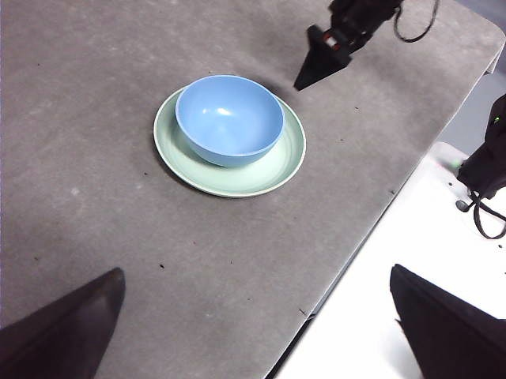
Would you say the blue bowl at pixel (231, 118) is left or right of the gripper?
left
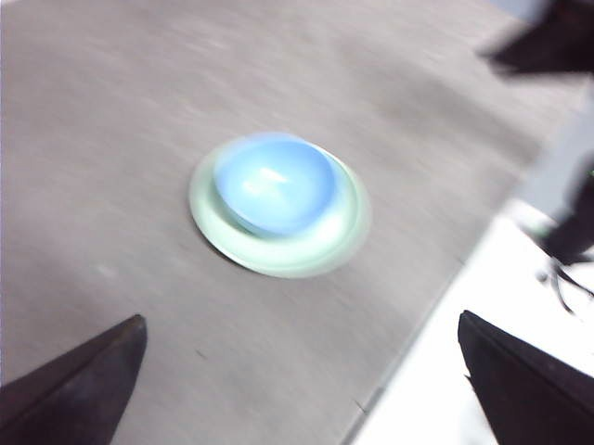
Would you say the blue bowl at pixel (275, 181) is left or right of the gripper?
left
